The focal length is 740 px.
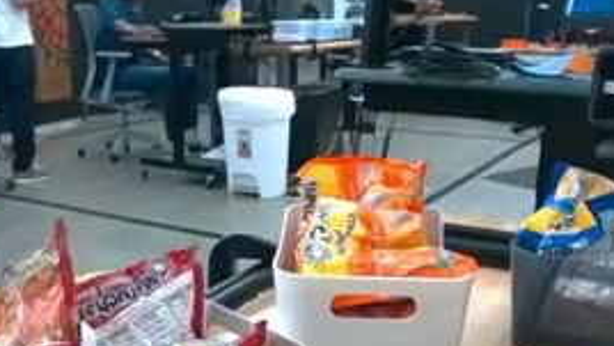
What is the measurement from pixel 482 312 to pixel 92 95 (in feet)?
15.724

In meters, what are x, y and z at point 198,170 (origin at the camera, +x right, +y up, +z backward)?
(-0.698, 0.005, -4.736)

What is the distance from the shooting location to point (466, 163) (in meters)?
4.703

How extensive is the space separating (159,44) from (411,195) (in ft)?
13.726

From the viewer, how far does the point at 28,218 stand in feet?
12.552

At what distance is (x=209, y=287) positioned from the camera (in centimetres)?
69.7

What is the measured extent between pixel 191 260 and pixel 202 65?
454.8 centimetres

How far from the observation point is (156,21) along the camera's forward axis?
4968 mm

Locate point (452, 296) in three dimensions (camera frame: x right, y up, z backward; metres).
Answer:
(0.094, -0.082, -0.485)

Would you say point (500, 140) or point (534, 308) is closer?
point (534, 308)

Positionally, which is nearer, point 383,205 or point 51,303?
point 51,303

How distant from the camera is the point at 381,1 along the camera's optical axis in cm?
126.9

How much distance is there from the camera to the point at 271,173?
13.936ft

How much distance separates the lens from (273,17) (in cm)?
515.0

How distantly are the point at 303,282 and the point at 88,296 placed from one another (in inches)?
5.78

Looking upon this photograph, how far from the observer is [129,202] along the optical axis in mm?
4142

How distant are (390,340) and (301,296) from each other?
0.067 metres

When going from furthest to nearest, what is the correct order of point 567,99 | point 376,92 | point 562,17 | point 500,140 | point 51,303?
1. point 500,140
2. point 376,92
3. point 567,99
4. point 562,17
5. point 51,303

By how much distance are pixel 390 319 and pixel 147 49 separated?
4539 millimetres

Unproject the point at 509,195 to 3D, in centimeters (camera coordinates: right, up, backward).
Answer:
(109.3, -13.5, -410.5)

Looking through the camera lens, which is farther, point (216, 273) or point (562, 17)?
point (562, 17)

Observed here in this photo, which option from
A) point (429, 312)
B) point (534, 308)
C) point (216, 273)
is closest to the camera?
point (429, 312)

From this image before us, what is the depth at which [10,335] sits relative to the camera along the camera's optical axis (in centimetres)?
30.8
